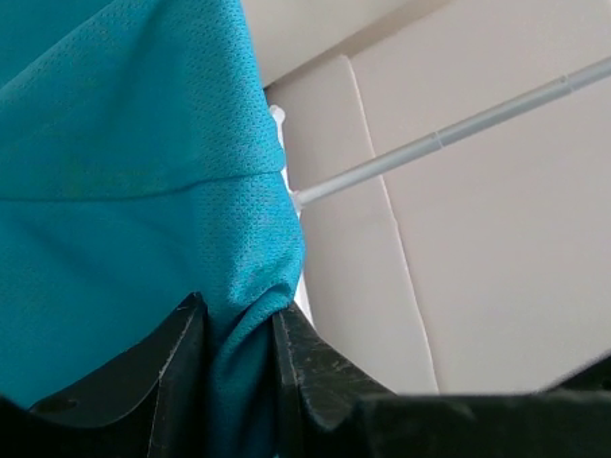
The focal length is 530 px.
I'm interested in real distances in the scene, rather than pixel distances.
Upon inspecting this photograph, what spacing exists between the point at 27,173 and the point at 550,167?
2.421 feet

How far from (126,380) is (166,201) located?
0.064 m

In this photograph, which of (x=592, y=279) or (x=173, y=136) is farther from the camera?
(x=592, y=279)

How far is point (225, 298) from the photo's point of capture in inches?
4.87

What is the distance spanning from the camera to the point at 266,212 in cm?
13.0

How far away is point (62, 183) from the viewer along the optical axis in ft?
0.481

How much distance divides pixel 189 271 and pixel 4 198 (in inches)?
2.46

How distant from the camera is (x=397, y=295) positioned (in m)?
0.808

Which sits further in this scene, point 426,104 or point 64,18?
point 426,104

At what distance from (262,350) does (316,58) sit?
0.867m

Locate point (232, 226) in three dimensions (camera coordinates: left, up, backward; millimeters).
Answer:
(18, 0, -125)

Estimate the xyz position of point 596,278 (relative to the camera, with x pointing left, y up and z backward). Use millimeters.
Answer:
(-373, -64, -705)

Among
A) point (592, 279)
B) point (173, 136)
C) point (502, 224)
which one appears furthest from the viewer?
point (502, 224)

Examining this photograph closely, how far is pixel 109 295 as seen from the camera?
5.84 inches

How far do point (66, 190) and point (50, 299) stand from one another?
0.107 feet

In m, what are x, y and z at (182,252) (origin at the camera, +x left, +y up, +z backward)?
(0.033, -0.006, -0.138)

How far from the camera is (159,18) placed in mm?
132

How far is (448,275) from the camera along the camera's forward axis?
78.4 cm

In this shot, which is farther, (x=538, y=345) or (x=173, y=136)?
(x=538, y=345)

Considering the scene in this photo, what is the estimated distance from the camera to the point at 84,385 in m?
0.080

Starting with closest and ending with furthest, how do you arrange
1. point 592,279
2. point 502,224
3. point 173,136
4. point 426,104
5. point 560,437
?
point 560,437, point 173,136, point 592,279, point 502,224, point 426,104

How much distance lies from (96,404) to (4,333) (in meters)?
0.096

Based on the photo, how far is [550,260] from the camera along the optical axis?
732 mm
